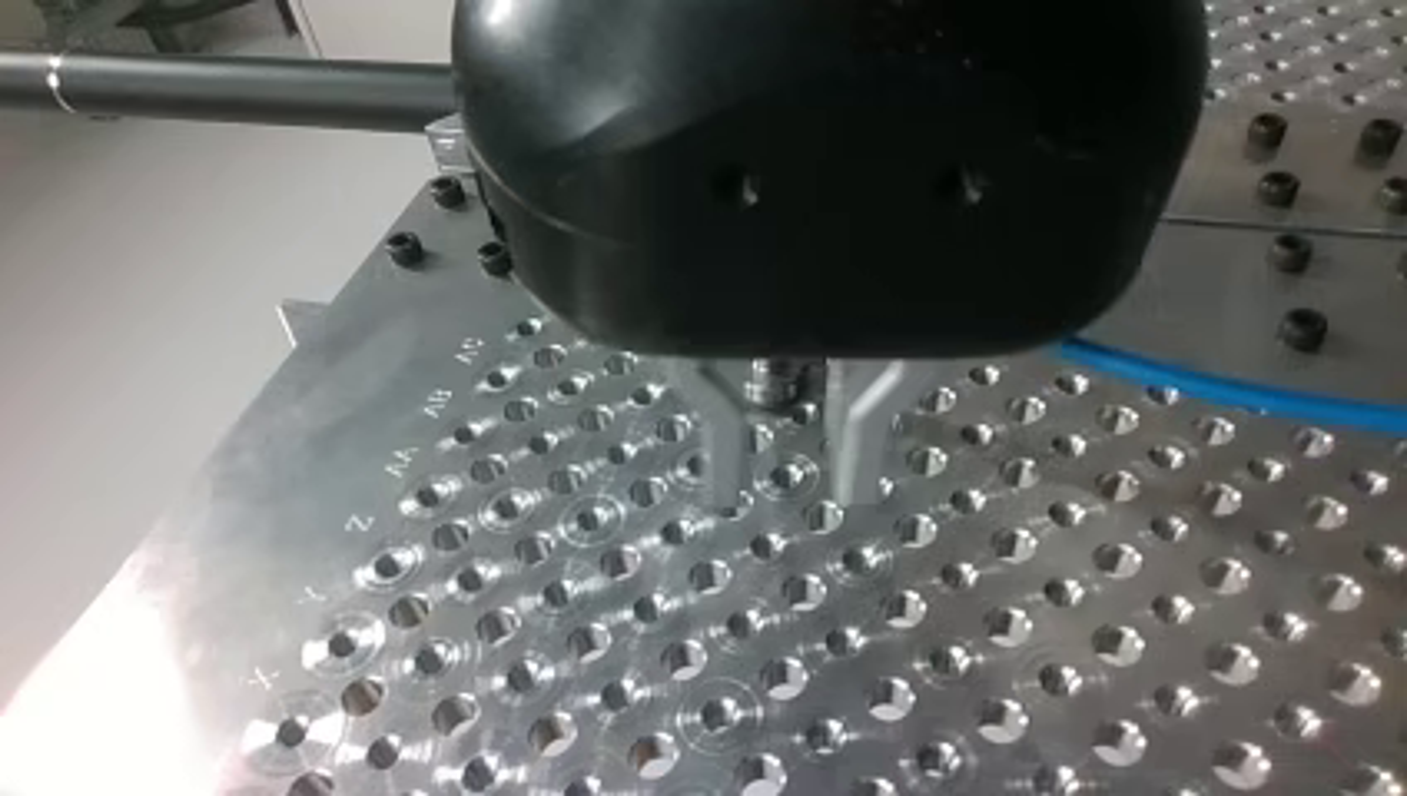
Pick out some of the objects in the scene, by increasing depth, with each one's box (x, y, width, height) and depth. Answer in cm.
- black bolt: [1278, 308, 49, 47], 24.0 cm
- black bolt: [1268, 232, 46, 43], 26.0 cm
- black bolt: [1258, 172, 43, 37], 27.9 cm
- black bolt: [478, 242, 36, 37], 29.3 cm
- black bolt: [1248, 113, 40, 36], 29.9 cm
- black bolt: [385, 232, 40, 37], 30.1 cm
- black bolt: [428, 176, 40, 33], 32.1 cm
- black tube: [0, 53, 458, 80], 45.1 cm

